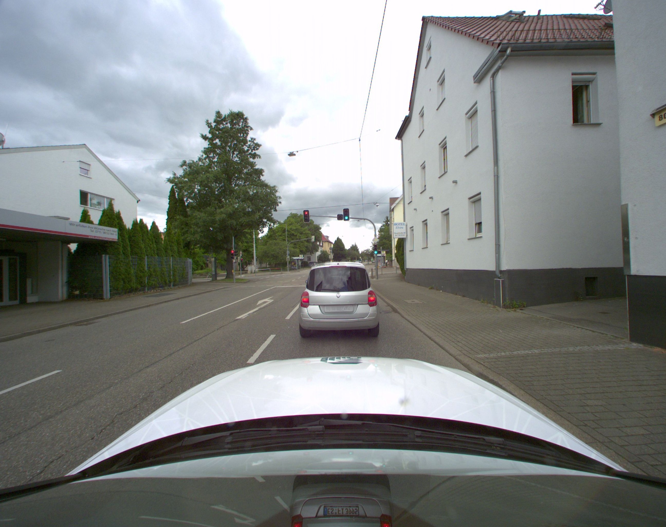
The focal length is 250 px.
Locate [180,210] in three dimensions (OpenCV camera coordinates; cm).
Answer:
(-1564, -503, 2481)

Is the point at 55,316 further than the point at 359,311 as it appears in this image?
Yes

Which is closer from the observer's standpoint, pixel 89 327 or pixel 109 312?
pixel 89 327

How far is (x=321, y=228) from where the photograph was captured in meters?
70.5

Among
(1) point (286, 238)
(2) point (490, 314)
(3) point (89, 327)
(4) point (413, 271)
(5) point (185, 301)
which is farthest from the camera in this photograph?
(1) point (286, 238)

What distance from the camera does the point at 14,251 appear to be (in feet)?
39.0

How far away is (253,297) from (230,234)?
17499 millimetres

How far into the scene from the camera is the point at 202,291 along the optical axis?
50.1ft

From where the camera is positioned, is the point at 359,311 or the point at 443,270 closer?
the point at 359,311

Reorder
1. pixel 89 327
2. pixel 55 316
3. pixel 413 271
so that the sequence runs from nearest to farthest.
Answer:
pixel 89 327, pixel 55 316, pixel 413 271

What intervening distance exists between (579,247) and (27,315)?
17486 millimetres

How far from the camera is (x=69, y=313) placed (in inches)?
349

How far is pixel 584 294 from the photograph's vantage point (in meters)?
6.94

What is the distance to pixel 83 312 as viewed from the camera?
909cm

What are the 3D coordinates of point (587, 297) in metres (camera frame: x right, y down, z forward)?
(6.97, 0.98, 6.95)

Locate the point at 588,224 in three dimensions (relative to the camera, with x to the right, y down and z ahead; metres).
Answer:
(7.04, -1.03, 7.00)

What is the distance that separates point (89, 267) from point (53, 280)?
154 cm

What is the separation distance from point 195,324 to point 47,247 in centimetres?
1148

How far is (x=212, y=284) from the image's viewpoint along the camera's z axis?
21.4 metres

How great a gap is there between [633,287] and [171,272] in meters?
20.9

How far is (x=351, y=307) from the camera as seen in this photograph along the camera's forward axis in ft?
15.9

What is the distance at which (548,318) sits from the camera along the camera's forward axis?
557 centimetres

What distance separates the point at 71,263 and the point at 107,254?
6.32 feet
